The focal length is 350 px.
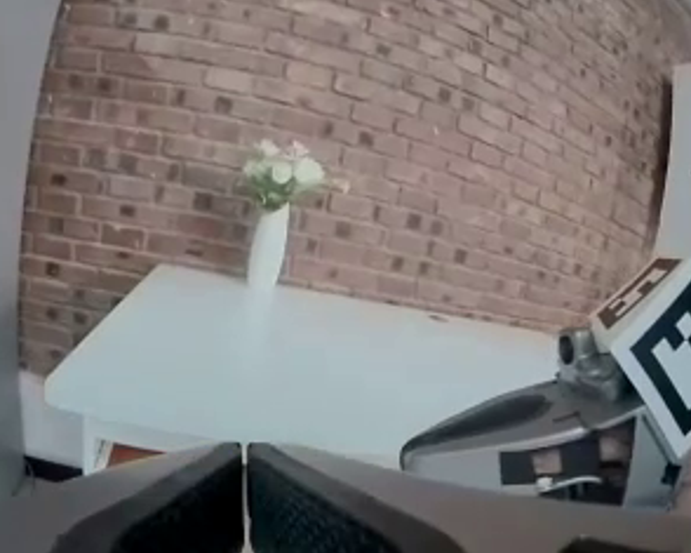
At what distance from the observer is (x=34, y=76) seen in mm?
499

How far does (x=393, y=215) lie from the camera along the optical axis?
968 millimetres

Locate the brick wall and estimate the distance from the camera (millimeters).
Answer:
[440, 67], 921 millimeters

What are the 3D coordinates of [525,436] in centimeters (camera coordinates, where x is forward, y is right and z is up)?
(17.4, 9.5, -8.0)

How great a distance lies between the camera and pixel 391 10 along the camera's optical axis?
2.755ft

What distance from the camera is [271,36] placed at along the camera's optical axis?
2.476ft

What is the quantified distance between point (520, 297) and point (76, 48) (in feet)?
4.829

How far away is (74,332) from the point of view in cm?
74.5

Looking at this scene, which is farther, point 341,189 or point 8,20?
point 341,189

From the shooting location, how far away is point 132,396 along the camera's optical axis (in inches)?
11.43

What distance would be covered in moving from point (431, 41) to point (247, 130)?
0.567 m

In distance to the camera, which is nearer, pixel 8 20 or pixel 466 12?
pixel 8 20

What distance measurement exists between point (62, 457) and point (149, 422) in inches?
34.69

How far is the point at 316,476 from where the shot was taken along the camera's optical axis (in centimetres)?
8.4

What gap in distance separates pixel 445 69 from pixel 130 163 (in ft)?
2.847

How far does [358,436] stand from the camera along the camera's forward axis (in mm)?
370

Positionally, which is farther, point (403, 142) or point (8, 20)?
point (403, 142)

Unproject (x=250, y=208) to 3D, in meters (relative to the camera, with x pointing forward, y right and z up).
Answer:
(0.835, -0.226, 0.168)
